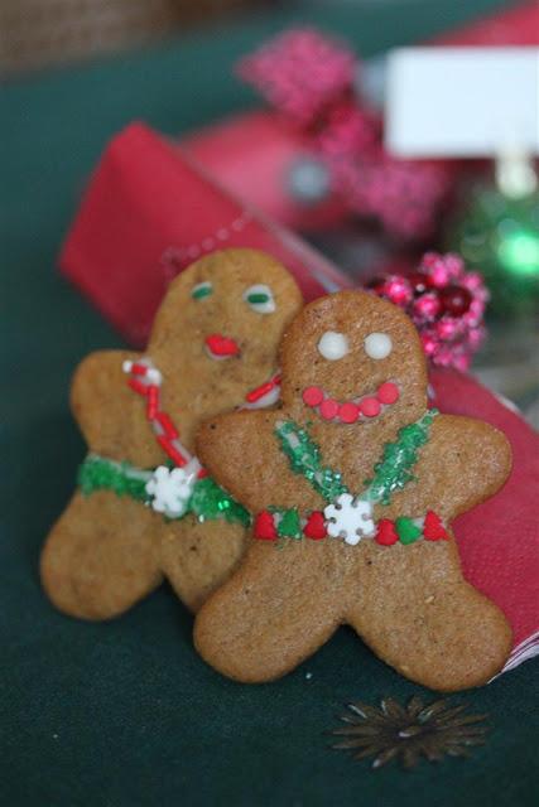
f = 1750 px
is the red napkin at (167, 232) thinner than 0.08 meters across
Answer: yes
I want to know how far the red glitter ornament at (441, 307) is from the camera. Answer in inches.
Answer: 17.2
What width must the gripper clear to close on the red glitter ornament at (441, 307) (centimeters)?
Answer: 2.6
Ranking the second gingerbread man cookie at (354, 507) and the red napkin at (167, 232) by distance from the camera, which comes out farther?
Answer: red napkin
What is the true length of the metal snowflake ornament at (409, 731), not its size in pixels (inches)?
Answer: 1.4
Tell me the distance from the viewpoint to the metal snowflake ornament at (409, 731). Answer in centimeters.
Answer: 39.6
